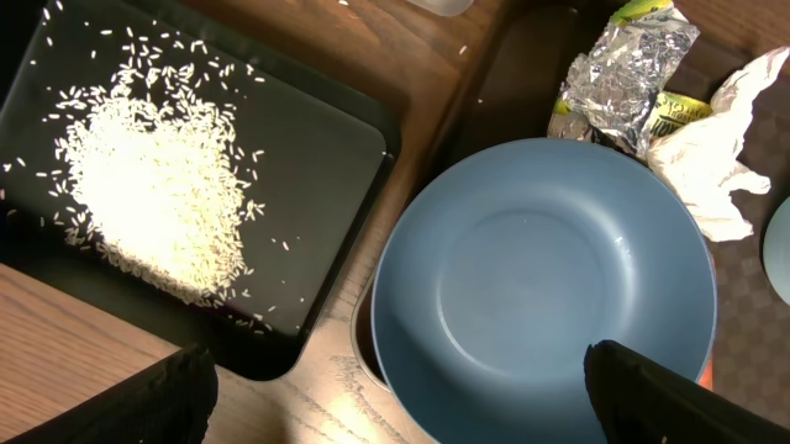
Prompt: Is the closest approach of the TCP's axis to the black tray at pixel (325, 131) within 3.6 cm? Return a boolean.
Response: false

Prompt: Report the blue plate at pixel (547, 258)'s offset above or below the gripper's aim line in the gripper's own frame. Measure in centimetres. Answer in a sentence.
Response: It's 7.1 cm down.

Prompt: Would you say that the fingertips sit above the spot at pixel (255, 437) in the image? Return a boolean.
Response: True.

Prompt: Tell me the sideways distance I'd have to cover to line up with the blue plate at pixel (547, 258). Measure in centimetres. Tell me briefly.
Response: From here, 10.3 cm right.

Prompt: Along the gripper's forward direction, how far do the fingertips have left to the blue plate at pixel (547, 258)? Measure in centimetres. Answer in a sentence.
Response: I'd say 16.7 cm.

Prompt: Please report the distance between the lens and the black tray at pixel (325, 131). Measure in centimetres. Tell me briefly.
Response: Approximately 27.3 cm.

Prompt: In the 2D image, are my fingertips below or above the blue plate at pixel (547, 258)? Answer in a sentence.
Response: The fingertips appear below the blue plate at pixel (547, 258) in the 2D image.

